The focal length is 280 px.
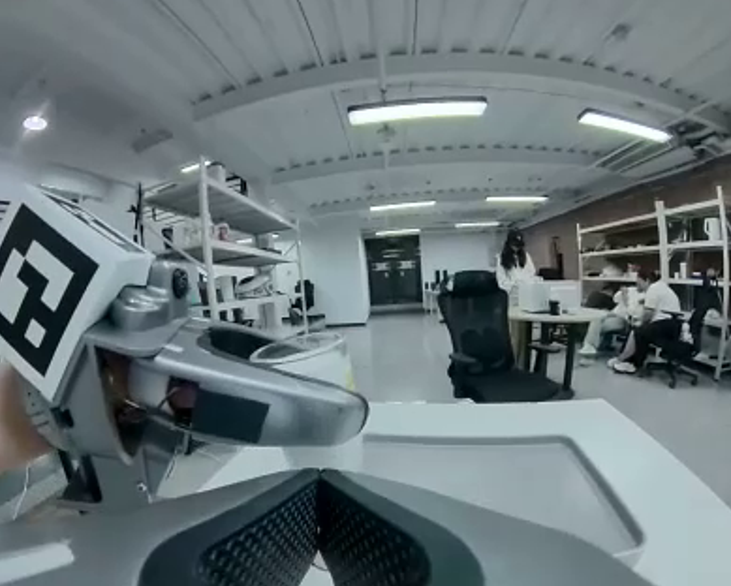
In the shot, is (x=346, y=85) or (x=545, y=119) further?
(x=545, y=119)

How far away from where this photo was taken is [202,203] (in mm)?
1501

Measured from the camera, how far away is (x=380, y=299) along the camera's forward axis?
511.9cm

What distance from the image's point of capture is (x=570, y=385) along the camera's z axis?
7.171 feet

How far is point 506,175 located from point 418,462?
5.340 m

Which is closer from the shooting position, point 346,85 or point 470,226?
point 346,85

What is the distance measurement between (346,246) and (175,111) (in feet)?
11.332

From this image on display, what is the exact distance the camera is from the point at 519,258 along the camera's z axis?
8.412 feet

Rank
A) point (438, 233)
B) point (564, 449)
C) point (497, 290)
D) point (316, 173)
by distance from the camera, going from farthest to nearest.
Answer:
point (438, 233) → point (316, 173) → point (497, 290) → point (564, 449)

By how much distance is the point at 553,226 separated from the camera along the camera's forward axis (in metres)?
5.100

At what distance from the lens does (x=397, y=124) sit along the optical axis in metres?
3.042

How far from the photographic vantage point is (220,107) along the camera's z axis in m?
2.000

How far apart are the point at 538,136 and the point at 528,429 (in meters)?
4.023

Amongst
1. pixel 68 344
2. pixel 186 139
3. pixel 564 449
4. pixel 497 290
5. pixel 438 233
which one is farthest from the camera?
pixel 438 233

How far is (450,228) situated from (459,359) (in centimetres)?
403.5

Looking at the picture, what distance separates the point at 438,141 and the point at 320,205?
2332mm

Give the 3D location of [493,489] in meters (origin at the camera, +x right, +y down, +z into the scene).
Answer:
(0.174, 0.245, 0.301)

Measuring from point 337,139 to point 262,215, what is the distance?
1479 millimetres

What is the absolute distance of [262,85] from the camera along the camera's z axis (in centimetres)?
197.4

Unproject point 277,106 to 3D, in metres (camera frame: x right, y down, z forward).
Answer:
(-0.763, -1.767, 2.389)

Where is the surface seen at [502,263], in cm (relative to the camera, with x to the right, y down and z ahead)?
(130.4, -29.9, 264.5)

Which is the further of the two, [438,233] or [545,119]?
[438,233]

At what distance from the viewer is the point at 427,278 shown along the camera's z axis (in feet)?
16.899
